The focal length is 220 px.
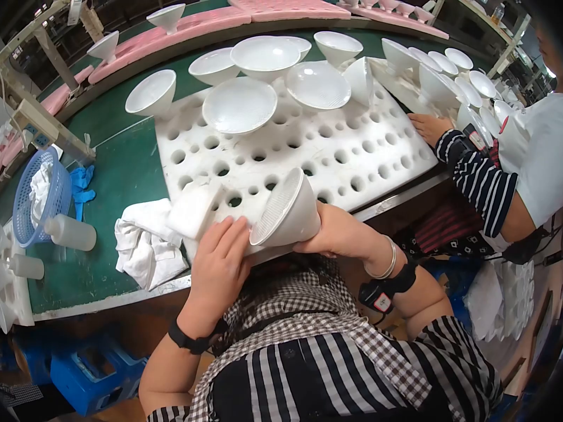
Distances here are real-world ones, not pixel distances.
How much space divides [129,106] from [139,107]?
0.033m

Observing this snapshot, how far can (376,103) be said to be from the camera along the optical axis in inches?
17.01

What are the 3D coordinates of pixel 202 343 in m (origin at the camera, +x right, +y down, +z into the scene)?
(-0.119, 0.207, 0.273)

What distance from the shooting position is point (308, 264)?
0.526m

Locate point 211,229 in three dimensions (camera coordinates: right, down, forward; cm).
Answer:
(-10.7, 2.9, 31.8)

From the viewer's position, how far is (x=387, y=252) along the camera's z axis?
0.263m

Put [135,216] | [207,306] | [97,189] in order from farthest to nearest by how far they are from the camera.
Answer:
[97,189], [135,216], [207,306]

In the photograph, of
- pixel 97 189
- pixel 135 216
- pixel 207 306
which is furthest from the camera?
pixel 97 189

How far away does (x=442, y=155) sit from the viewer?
337mm

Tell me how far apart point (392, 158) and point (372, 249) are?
0.738ft

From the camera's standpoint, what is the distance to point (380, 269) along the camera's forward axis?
268 mm

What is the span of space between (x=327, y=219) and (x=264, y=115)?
0.576ft

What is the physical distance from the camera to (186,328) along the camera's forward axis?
0.854ft

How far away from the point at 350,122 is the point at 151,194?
17.10 inches

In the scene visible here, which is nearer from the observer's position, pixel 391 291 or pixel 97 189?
pixel 391 291

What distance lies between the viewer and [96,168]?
381 millimetres

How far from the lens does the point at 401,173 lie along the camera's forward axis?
386 mm

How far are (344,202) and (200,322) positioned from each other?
29.9cm

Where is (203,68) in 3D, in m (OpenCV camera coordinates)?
(-0.152, -0.288, 0.345)

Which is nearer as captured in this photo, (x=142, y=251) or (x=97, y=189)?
(x=142, y=251)

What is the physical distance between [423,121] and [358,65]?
0.627 ft

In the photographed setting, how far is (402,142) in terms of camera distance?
404 mm

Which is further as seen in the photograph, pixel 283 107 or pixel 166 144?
pixel 283 107
